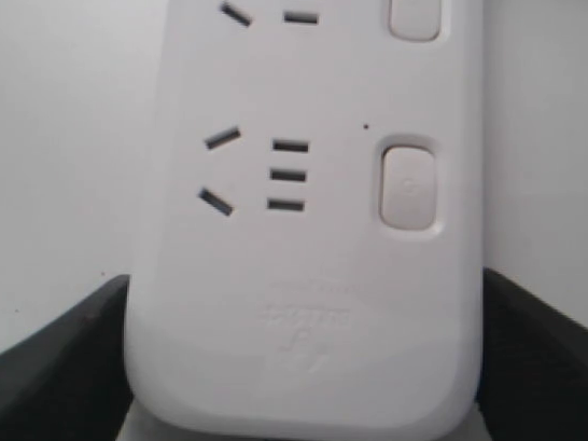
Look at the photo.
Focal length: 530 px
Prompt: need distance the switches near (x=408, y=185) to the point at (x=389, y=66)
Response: 1 in

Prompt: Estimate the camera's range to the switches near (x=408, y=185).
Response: 4 in

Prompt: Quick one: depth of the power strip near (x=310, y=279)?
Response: 4 in

